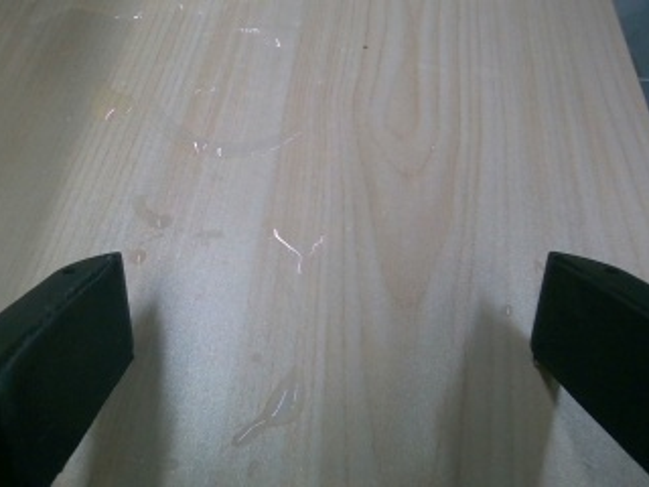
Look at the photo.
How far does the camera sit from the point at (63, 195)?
Around 11.0 cm
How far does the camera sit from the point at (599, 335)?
Around 7.6 cm
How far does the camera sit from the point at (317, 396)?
Around 9.2 cm
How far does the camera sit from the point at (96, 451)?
Around 8.3 cm
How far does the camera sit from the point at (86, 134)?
Around 11.9 cm
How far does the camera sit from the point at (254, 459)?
Around 8.6 cm
